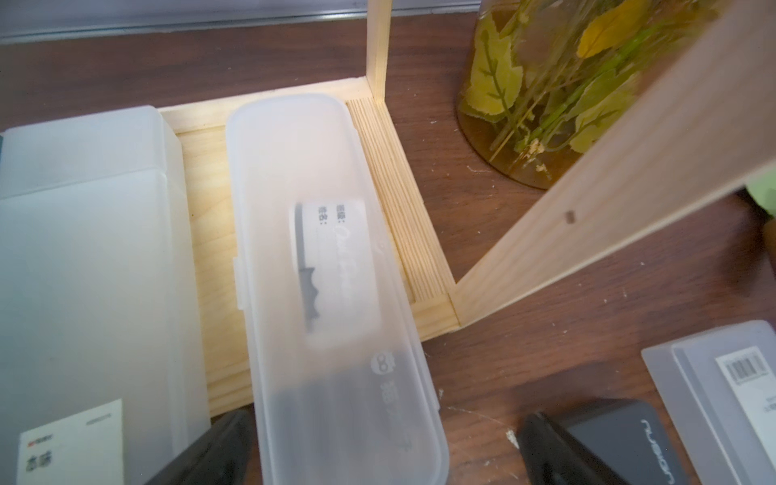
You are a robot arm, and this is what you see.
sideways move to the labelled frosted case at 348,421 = Left by 1.7 cm.
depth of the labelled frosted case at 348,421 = 11.5 cm.
